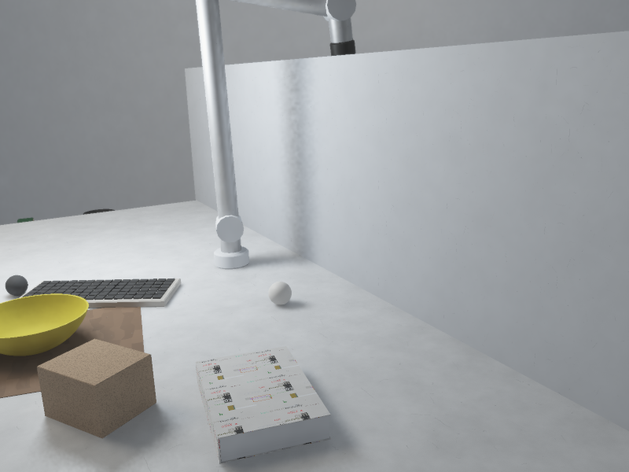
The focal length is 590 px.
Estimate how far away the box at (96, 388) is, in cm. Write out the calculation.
Actual span ≈ 15.2 cm
Endpoints: (45, 414), (152, 362)
Span in the image = sqrt((152 - 45)^2 + (414 - 362)^2) = 119 px
Distance from the camera = focal length * actual span / span in the image = 590 * 15.2 / 119 = 75.4 cm
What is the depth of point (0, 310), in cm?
102.2
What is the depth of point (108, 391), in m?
0.72
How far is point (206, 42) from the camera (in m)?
1.23
